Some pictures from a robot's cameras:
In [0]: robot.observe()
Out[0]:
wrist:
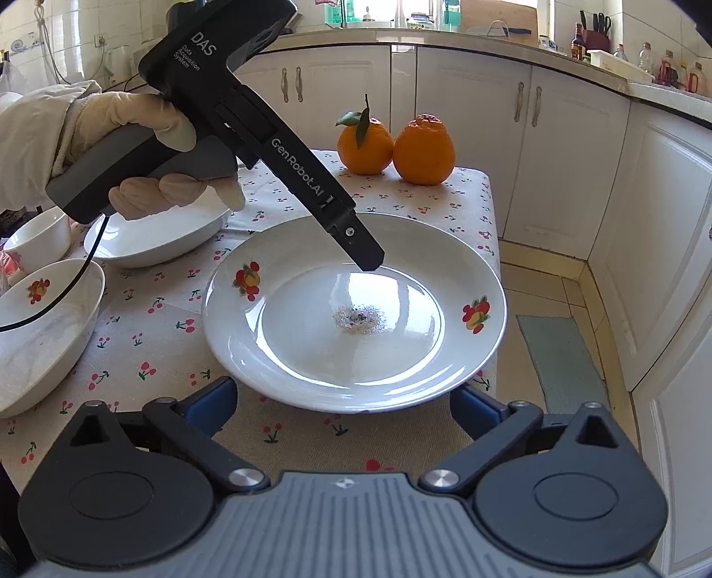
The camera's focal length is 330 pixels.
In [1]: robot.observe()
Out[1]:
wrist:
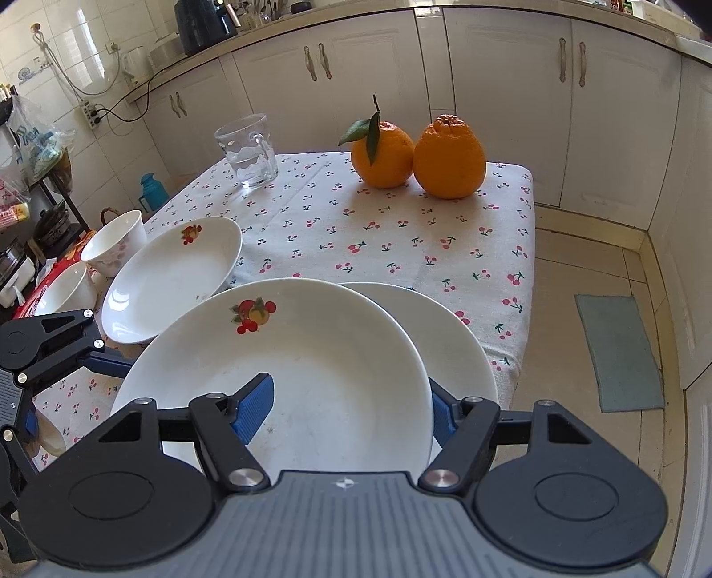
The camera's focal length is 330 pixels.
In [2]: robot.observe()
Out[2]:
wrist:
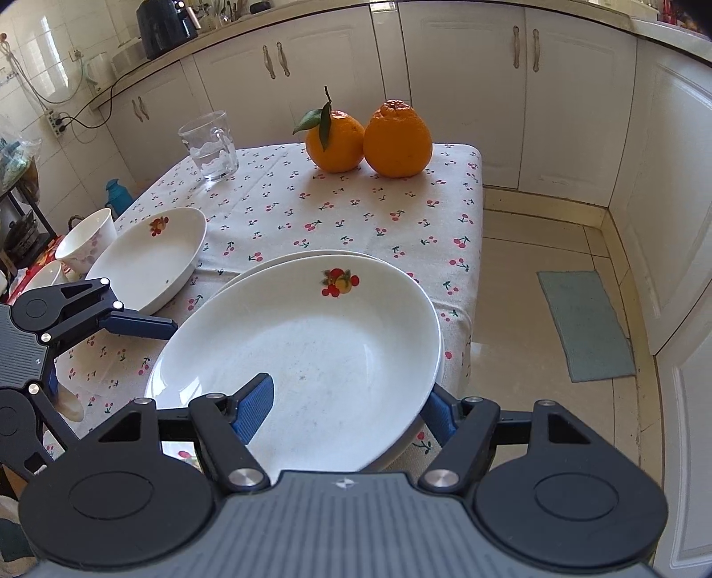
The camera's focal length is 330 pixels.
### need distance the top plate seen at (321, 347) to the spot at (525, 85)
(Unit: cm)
roughly 103.8 cm

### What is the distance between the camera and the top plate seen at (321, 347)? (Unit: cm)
It's about 18.5 cm away.

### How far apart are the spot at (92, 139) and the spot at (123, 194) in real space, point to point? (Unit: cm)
Straight line: 43.1 cm.

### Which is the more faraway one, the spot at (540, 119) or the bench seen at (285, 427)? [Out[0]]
I'd go with the spot at (540, 119).

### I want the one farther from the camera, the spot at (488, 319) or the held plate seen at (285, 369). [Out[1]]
It's the spot at (488, 319).

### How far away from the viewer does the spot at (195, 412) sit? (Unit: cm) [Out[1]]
The camera is 8.0 cm from the spot at (195, 412).

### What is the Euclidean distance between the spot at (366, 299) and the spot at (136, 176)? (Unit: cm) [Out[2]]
roughly 207.0 cm

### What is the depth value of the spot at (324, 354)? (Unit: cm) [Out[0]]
16.9 cm or so.

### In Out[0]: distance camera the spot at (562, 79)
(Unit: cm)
I'd estimate 68.5 cm.

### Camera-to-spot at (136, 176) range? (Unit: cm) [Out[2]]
Around 161.4 cm.

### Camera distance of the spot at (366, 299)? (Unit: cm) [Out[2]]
19.2 cm.

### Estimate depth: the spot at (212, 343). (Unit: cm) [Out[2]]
19.8 cm from the camera.

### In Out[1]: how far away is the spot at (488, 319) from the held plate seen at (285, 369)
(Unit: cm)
15.1 cm or so.

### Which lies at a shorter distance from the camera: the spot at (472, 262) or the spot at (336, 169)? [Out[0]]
Going with the spot at (472, 262).

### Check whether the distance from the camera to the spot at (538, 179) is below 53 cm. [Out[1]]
no

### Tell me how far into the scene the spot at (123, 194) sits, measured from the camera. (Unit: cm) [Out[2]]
The depth is 139.4 cm.

